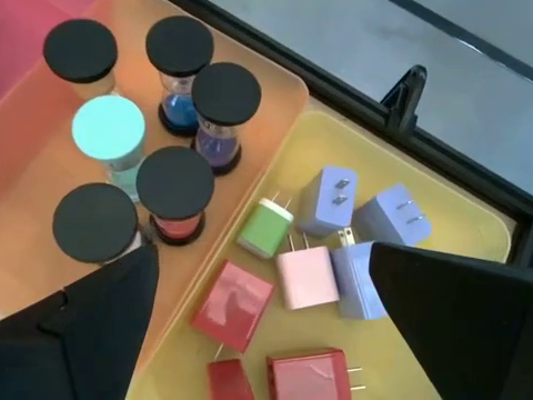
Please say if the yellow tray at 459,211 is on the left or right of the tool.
Right

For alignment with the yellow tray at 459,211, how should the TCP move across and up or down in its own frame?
Right 16.9 cm, down 5.5 cm

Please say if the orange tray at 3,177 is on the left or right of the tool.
Left

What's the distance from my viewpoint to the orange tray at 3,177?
29.1 cm

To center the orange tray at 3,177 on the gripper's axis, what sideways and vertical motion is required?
Left 19.9 cm, down 3.0 cm

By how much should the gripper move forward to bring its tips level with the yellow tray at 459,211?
17.1 cm

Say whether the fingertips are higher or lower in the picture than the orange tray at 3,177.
Lower

